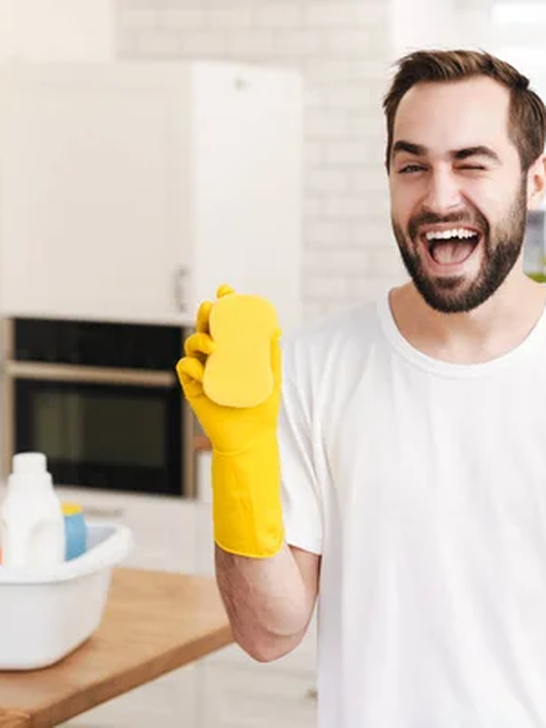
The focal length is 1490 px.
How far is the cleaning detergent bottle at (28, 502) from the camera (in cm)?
216.2
